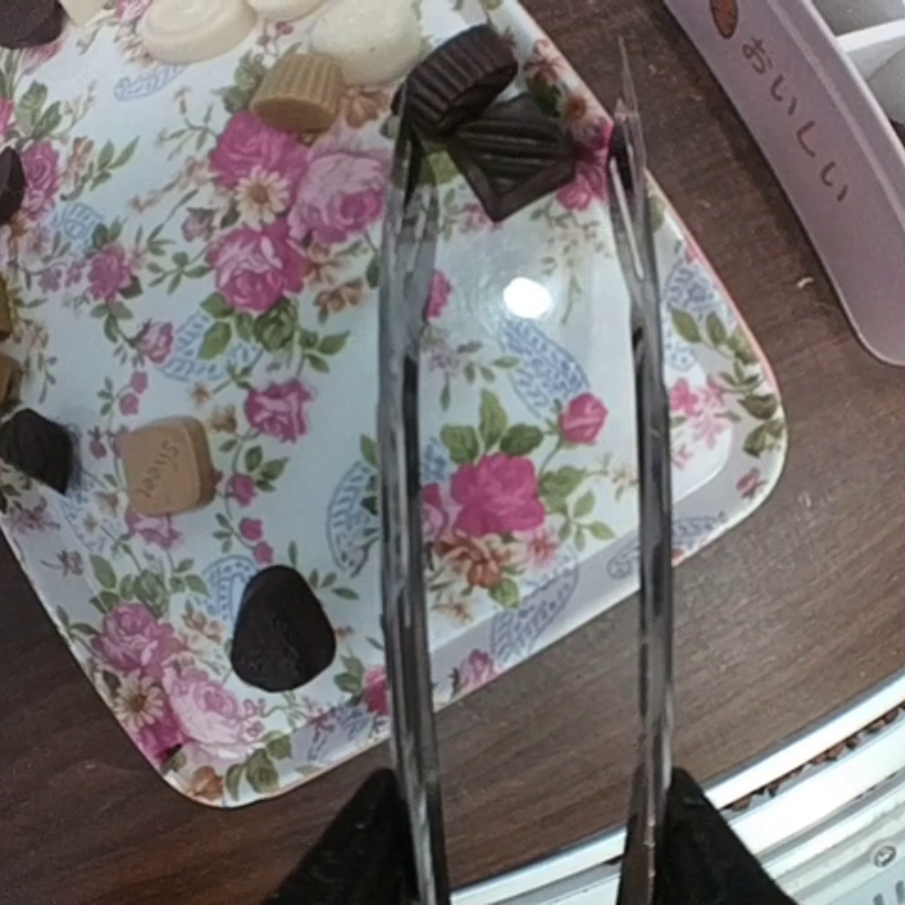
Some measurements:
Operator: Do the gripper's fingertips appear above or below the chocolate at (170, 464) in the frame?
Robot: Below.
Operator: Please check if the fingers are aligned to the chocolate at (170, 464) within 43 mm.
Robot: No.
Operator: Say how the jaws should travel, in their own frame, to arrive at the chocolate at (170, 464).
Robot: 98 mm left, then 24 mm up, then 79 mm forward.
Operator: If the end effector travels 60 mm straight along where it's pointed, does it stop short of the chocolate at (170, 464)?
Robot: Yes.
